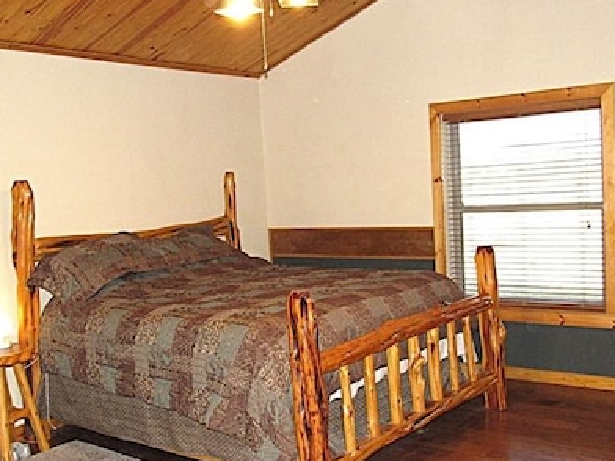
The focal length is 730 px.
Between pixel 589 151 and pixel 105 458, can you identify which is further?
pixel 589 151

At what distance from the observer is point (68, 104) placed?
4.93m

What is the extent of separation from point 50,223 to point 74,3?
141 cm

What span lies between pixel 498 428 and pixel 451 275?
5.29 ft

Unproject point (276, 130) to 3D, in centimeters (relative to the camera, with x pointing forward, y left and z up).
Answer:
(644, 27, 87)

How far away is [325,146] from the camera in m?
6.13

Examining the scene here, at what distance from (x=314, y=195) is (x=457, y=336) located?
2218 millimetres

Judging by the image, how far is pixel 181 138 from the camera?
5.75 m

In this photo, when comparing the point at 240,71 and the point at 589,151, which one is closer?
the point at 589,151

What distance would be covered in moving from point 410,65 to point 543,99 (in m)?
1.08

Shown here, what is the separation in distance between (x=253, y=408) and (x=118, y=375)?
3.30 feet

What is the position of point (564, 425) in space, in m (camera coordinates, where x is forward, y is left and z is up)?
(4.31, -1.50, -1.14)

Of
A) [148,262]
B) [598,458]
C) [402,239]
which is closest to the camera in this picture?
[598,458]

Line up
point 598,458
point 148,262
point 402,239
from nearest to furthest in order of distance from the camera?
point 598,458
point 148,262
point 402,239

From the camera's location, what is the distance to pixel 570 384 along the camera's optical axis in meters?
5.12

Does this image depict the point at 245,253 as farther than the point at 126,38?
Yes

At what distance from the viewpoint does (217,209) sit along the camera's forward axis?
239 inches

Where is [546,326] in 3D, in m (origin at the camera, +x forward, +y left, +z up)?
(5.21, -1.69, -0.68)

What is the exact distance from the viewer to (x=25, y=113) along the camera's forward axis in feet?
15.3

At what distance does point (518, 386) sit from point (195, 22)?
3.42 m

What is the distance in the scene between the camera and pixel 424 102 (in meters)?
5.60

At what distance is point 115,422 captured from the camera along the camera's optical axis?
4.10 metres

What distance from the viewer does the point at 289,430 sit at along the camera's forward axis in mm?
3228
